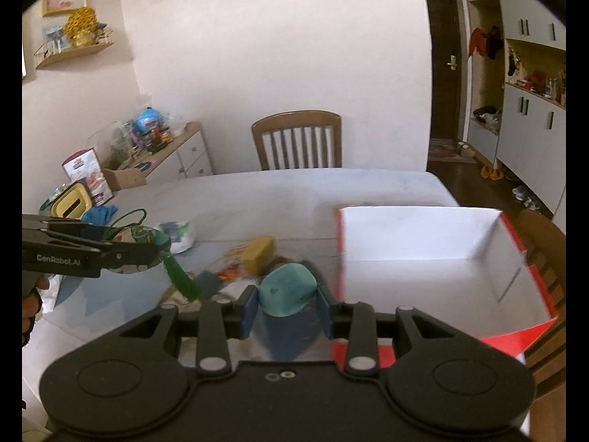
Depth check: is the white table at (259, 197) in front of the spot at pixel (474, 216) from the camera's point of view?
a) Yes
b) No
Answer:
b
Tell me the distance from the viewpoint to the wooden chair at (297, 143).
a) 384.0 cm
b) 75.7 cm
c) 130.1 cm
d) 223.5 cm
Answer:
c
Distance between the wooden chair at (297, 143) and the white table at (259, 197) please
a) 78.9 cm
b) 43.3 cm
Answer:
a
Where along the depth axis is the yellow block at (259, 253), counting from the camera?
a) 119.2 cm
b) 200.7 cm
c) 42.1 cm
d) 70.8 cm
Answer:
c
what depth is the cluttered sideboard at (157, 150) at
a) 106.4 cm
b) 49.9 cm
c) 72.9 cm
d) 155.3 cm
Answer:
a
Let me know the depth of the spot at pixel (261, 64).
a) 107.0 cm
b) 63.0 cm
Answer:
a
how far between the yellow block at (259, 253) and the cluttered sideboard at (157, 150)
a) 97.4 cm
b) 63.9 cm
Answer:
a
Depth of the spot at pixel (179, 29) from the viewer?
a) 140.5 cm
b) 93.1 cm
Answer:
b
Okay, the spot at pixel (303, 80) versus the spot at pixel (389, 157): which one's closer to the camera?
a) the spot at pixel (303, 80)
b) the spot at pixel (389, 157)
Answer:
a
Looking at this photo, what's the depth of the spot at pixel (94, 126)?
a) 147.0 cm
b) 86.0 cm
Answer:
b
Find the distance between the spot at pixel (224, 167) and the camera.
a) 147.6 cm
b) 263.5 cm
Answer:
a
